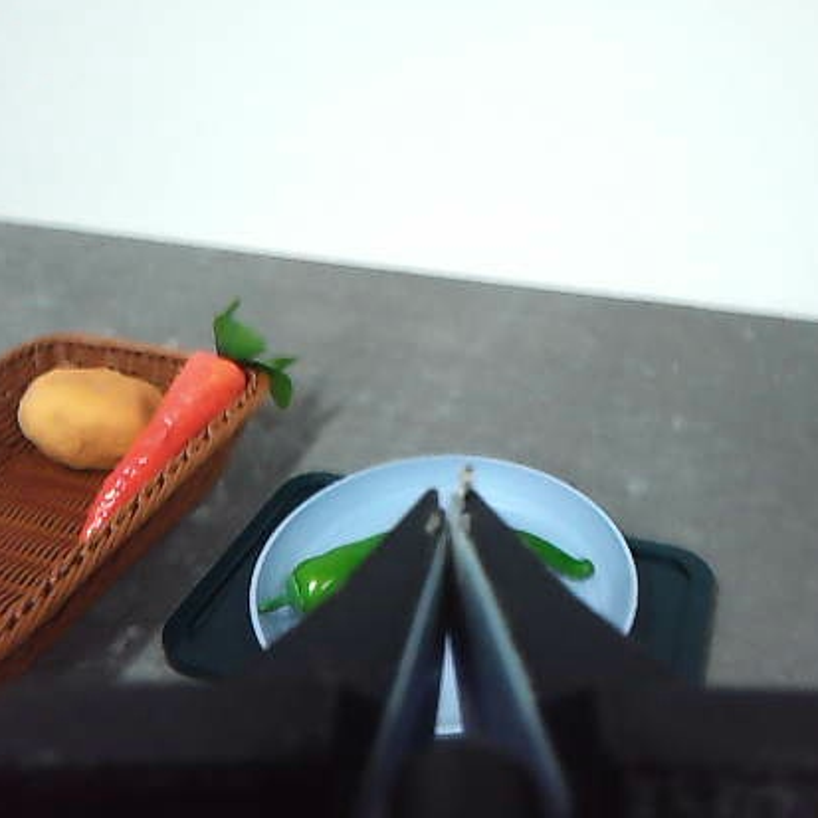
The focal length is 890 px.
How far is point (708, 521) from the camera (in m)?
0.539
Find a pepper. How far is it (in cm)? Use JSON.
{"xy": [329, 565], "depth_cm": 45.8}
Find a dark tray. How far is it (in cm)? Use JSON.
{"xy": [206, 638], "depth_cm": 45.9}
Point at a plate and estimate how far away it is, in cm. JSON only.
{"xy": [361, 506], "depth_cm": 52.1}
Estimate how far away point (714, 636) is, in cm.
45.9
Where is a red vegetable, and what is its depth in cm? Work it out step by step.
Pixel: (206, 383)
Edge pixels: (96, 495), (230, 361)
Span in the image = √((230 − 96)² + (495 − 361)²) = 190 px
True span ≈ 11.0 cm
Distance from the camera = focal length × true span ÷ span in the image = 890 × 11.0 ÷ 190 = 51.5 cm
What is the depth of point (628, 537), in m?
0.521
